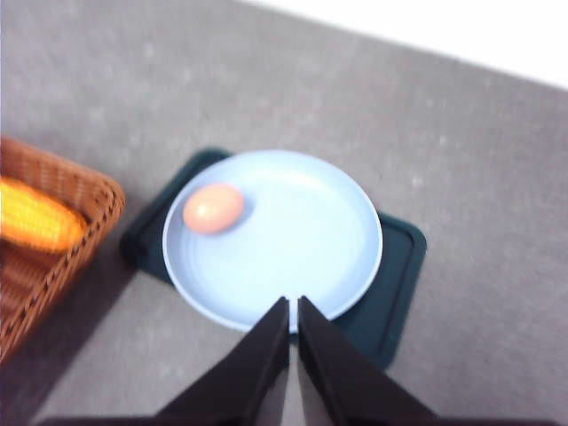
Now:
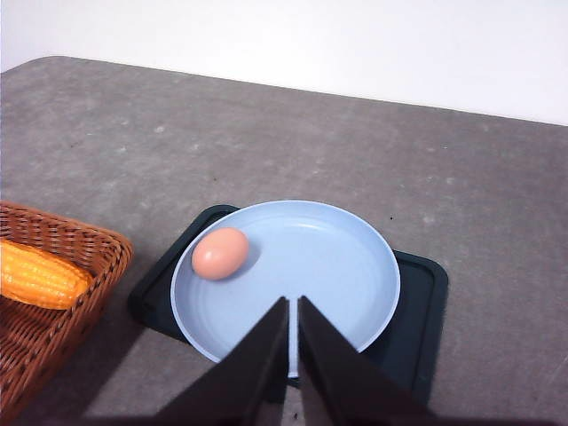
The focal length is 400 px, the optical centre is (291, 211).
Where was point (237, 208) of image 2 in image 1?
[229, 152]
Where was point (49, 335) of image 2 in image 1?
[46, 282]
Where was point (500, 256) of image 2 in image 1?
[479, 225]
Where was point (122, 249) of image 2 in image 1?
[114, 197]
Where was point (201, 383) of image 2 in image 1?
on the gripper
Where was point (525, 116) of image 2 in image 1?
[530, 74]
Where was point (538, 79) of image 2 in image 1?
[550, 37]
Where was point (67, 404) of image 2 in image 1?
[64, 339]
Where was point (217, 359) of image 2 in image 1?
[207, 311]
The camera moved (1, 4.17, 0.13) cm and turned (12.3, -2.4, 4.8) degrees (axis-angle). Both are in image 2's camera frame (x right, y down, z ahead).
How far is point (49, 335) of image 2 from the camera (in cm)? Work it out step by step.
Match in image 1: (46, 282)
Lens distortion: small
With the camera's turn undone = (46, 282) rotated by (-12.3, 2.4, -4.8) degrees = (63, 394)
Parallax in y = 394 - 335 = 59 px
Pixels from centre = 394 - 211 = 183 px
Depth = (focal length * move down - pixels from centre * move ahead) / parallax = (400 * 4.17 - 183 * 0.13) / 59 = (1668 - 23.79) / 59 = 1644.21 / 59 = 27.9 cm
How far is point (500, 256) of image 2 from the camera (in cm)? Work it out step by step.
Match in image 1: (479, 225)
Lens distortion: small
With the camera's turn undone = (479, 225) rotated by (-12.3, 2.4, -4.8) degrees = (510, 297)
Parallax in y = 297 - 256 = 41 px
Pixels from centre = 297 - 211 = 86 px
Depth = (focal length * move down - pixels from centre * move ahead) / parallax = (400 * 4.17 - 86 * 0.13) / 41 = (1668 - 11.18) / 41 = 1656.82 / 41 = 40.4 cm
